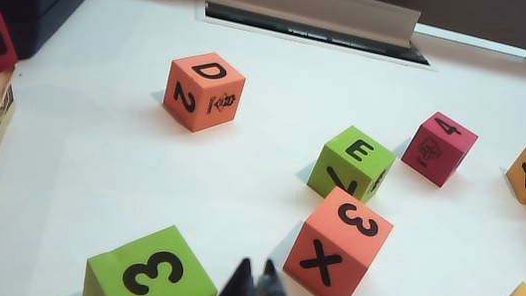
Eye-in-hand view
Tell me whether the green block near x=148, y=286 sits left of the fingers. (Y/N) Y
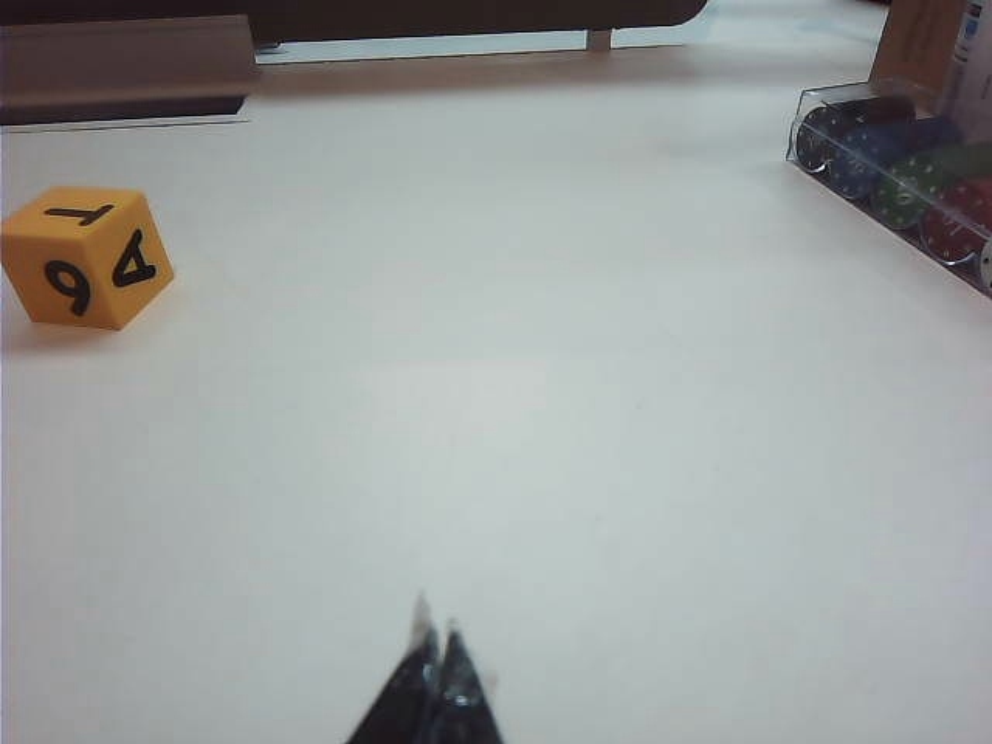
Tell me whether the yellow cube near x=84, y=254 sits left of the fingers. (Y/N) Y
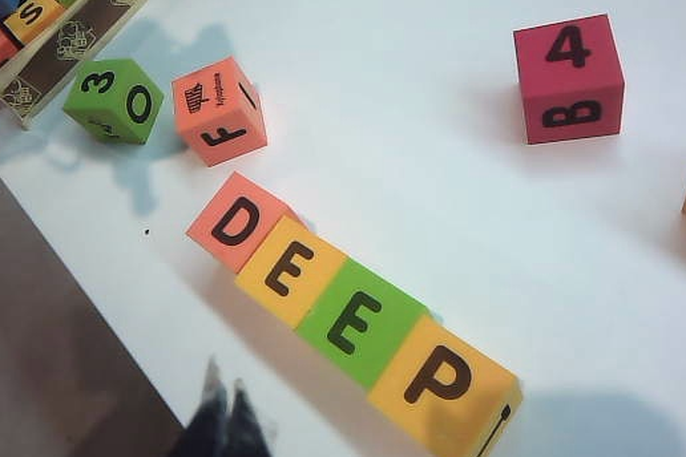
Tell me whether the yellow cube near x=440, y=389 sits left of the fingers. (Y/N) N
